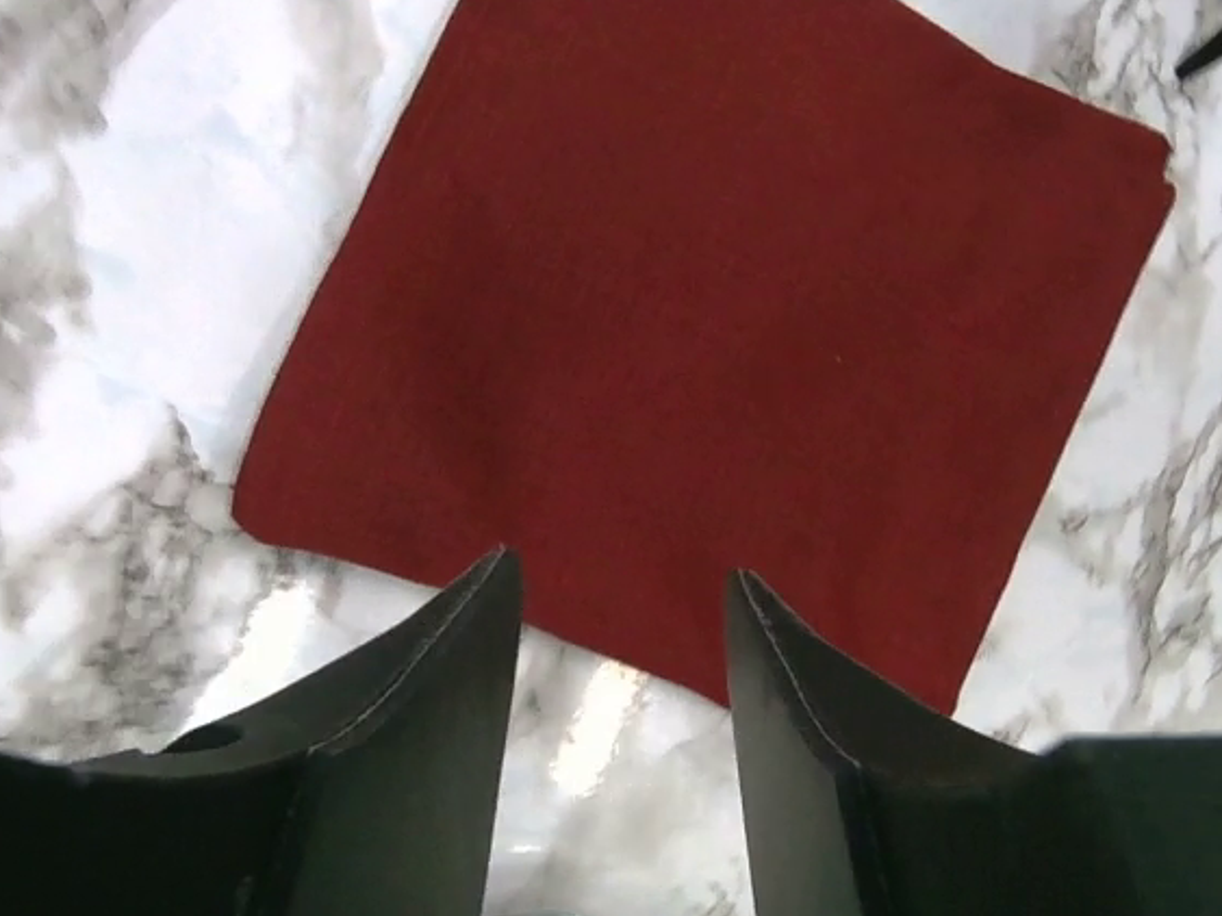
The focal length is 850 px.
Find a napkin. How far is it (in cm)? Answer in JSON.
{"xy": [719, 276], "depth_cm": 28.3}
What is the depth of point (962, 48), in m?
0.307
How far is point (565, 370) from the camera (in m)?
0.270
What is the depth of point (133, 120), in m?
0.237
